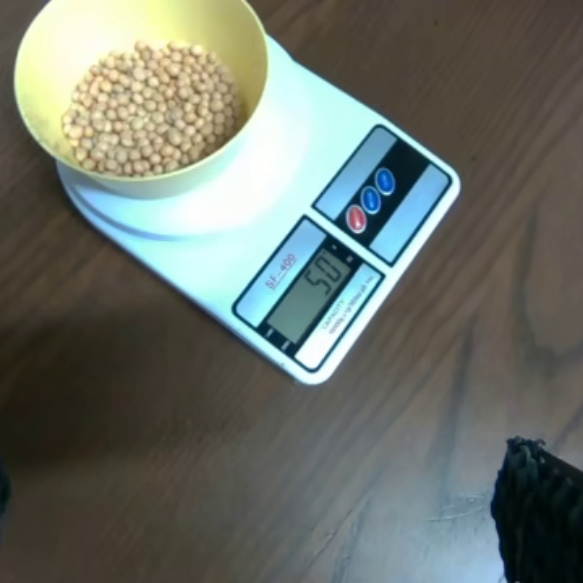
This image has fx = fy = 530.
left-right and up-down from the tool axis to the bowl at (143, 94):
2.3 in to the left, then 1.7 in up.
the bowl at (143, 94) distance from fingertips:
9.4 in.
